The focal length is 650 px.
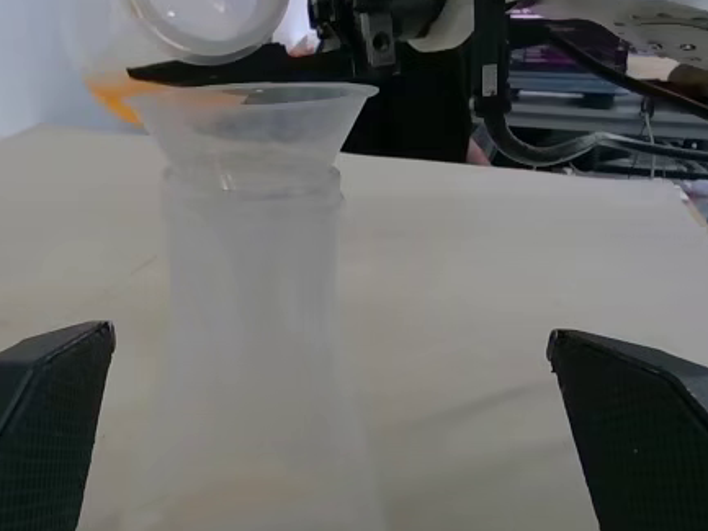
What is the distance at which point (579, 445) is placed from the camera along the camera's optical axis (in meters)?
0.095

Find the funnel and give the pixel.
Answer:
(254, 121)

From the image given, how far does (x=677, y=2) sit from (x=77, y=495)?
0.236 meters

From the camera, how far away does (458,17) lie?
0.230 m

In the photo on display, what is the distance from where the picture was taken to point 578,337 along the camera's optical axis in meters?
0.100

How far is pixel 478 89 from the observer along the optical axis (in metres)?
0.221

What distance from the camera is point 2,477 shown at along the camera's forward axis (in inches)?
2.30

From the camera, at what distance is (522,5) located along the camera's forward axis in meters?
0.229

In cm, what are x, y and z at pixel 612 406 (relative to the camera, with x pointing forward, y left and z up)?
(8.7, -3.4, -1.9)

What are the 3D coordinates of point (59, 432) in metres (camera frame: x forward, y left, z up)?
(0.073, 0.035, -0.020)

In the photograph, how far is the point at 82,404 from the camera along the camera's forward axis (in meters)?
0.083

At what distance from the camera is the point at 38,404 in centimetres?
6.7
